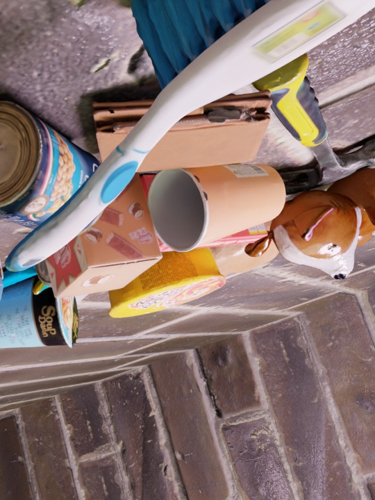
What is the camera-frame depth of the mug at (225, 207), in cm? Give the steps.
Edges: (148, 210), (286, 198)
Physical span across the view ~ 13.1 cm
Span in the image = sqrt((286 - 148)**2 + (210 - 198)**2) = 139 px
Focal length ~ 640 px
Depth = focal length * physical span / span in the image = 640 * 13.1 / 139 = 60.3 cm
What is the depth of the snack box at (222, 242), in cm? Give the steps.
Edges: (140, 176), (266, 234)
Physical span across the view ~ 14.7 cm
Span in the image = sqrt((266 - 140)**2 + (234 - 176)**2) = 139 px
Depth = focal length * physical span / span in the image = 640 * 14.7 / 139 = 67.7 cm
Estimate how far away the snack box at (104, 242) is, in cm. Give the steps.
Edges: (42, 281), (146, 185)
Physical span across the view ~ 13.5 cm
Span in the image = sqrt((146 - 42)**2 + (281 - 185)**2) = 142 px
Depth = focal length * physical span / span in the image = 640 * 13.5 / 142 = 60.8 cm
